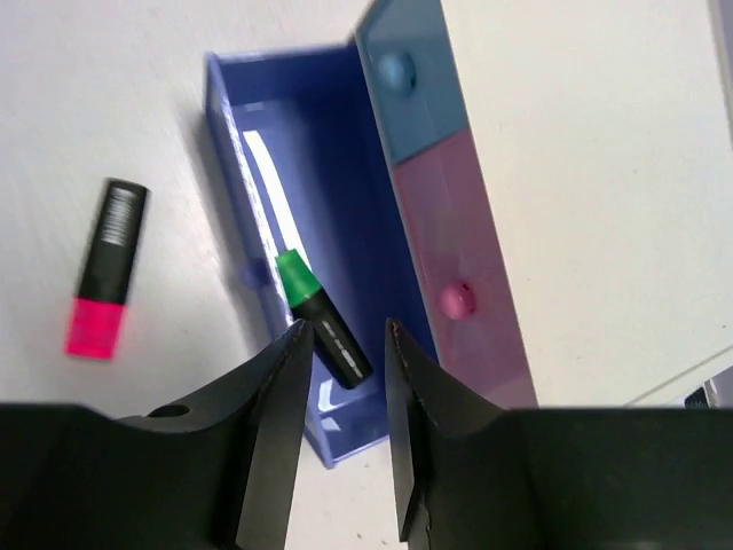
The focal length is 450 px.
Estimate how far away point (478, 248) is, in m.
0.203
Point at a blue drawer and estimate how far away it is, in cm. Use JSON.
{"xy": [403, 33], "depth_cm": 20.5}
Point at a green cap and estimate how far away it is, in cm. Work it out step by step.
Pixel: (301, 283)
Endpoints: (278, 257), (307, 298)
Size in pixels = sqrt((307 - 278)^2 + (298 - 257)^2) = 50 px
Real size ≈ 3.3 cm
Distance = focal length * real size / size in pixels = 450 * 3.3 / 50 = 29.7 cm
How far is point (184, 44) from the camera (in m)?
0.286
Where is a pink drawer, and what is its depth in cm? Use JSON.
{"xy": [441, 191], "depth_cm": 21.4}
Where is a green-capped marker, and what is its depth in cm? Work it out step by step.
Pixel: (341, 355)
Endpoints: (280, 256), (359, 383)
Size in pixels = sqrt((359 - 280)^2 + (383 - 256)^2) = 150 px
Real size ≈ 10.3 cm
Distance = focal length * real size / size in pixels = 450 * 10.3 / 150 = 30.9 cm
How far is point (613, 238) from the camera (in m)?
0.207
